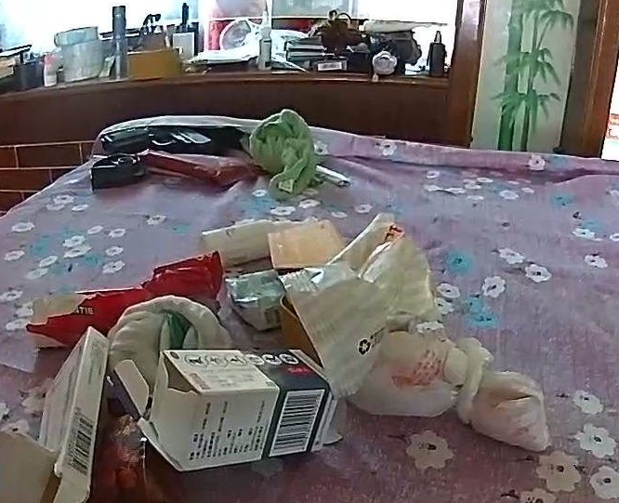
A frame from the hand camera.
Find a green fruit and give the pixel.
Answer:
I can't tell, because I don't see any green fruit.
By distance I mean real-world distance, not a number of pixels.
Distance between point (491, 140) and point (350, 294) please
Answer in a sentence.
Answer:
The distance is about 99.2 cm.
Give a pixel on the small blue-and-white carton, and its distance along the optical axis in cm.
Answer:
(237, 408), 21.5 cm
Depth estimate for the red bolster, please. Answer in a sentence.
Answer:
I'd need a view that shows the red bolster, and this one doesn't.
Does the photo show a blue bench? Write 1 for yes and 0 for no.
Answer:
0
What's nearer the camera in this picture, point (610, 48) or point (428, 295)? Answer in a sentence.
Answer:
That would be point (428, 295).
